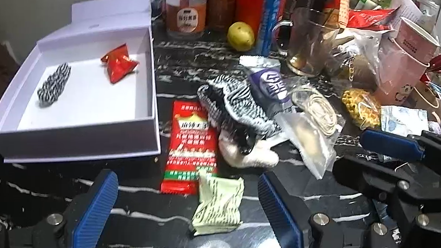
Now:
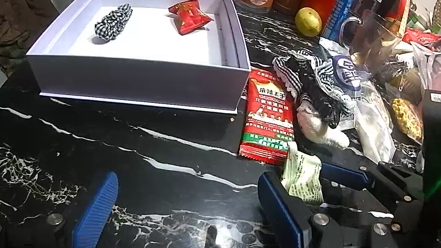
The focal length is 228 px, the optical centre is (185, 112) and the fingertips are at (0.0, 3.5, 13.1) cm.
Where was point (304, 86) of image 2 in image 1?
[223, 114]
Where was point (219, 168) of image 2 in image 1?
[146, 205]
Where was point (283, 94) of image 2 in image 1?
[206, 124]
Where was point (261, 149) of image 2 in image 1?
[181, 183]
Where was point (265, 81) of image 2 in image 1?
[188, 114]
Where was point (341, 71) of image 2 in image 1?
[265, 86]
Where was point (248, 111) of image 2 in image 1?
[169, 150]
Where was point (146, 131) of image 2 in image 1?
[84, 182]
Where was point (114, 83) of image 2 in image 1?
[56, 146]
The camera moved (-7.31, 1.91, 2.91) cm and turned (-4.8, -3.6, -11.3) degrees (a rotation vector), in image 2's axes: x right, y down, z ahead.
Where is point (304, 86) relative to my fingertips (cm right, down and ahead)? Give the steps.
Match in image 1: (223, 114)
Lens distortion: too large to triangulate
Estimated depth ≈ 22.4 cm
Right of the camera ≈ 13.1 cm
Down from the camera ≈ -2.8 cm
Offset = (right, down, depth) − fingertips = (13.1, -2.8, 22.4) − (0.0, 3.5, 13.1) = (13.1, -6.3, 9.3) cm
Would closing now pinch that exact spot? no
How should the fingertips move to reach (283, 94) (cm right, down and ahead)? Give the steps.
Match in image 1: (206, 124)
Lens distortion: too large to triangulate
Estimated depth ≈ 25.0 cm
Right of the camera ≈ 11.5 cm
Down from the camera ≈ -2.1 cm
Offset = (right, down, depth) − fingertips = (11.5, -2.1, 25.0) − (0.0, 3.5, 13.1) = (11.5, -5.6, 11.9) cm
Would closing now pinch that exact spot? no
